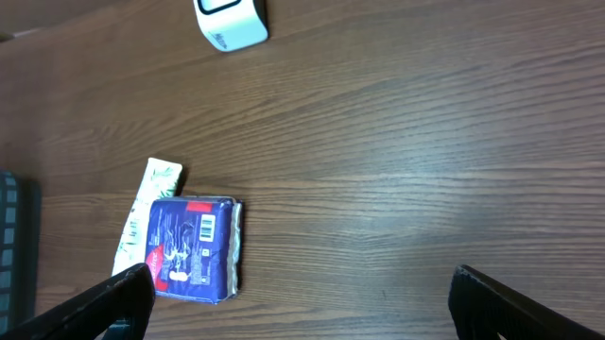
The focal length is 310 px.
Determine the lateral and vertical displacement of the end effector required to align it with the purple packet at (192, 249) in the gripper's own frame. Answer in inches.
5.5 inches to the left, 7.4 inches down
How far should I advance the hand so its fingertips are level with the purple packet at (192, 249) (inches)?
~9.6 inches
